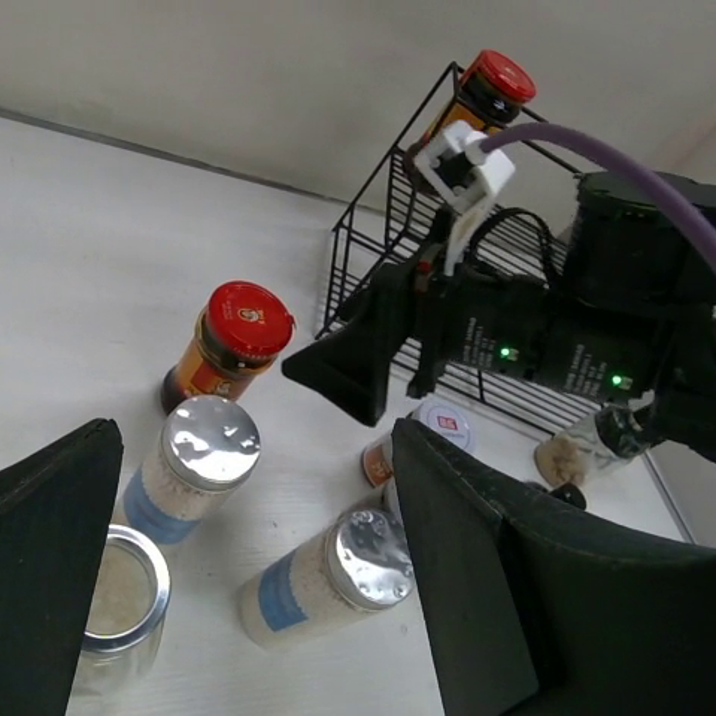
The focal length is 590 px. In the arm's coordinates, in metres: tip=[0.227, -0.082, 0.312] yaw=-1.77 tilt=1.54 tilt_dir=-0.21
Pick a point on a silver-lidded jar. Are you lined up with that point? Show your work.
Silver-lidded jar: pixel (206, 454)
Spot straight below the gripper: (71, 654)
Gap right in the picture ~ 0.035 m
Gap up in the picture ~ 0.083 m
Picture right, in the arm's axes = (cos(yaw), sin(yaw)) = (cos(-1.77), sin(-1.77)) = (-0.198, -0.980)
Picture up, in the arm's axes = (-sin(yaw), cos(yaw)) = (0.980, -0.198)
Move = gap right * picture right + gap up * picture up = 0.035 * (-0.198, -0.980) + 0.083 * (0.980, -0.198) = (0.074, -0.051) m
Target = tip + move = (0.227, -0.082) + (0.074, -0.051) = (0.301, -0.133) m
Distance to move = sqrt(0.074**2 + (-0.051)**2) = 0.090 m
Lined up (within 0.02 m)? 0.090 >= 0.02, so no
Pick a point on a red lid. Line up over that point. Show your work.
Red lid: pixel (249, 319)
Spot straight below the gripper: (71, 654)
Gap right in the picture ~ 0.062 m
Gap up in the picture ~ 0.200 m
Picture right, in the arm's axes = (cos(yaw), sin(yaw)) = (cos(-1.77), sin(-1.77)) = (-0.198, -0.980)
Picture up, in the arm's axes = (-sin(yaw), cos(yaw)) = (0.980, -0.198)
Move = gap right * picture right + gap up * picture up = 0.062 * (-0.198, -0.980) + 0.200 * (0.980, -0.198) = (0.184, -0.100) m
Target = tip + move = (0.227, -0.082) + (0.184, -0.100) = (0.411, -0.182) m
Distance to move = sqrt(0.184**2 + (-0.100)**2) = 0.209 m
Lined up already (within 0.02 m)? 0.209 >= 0.02, so no
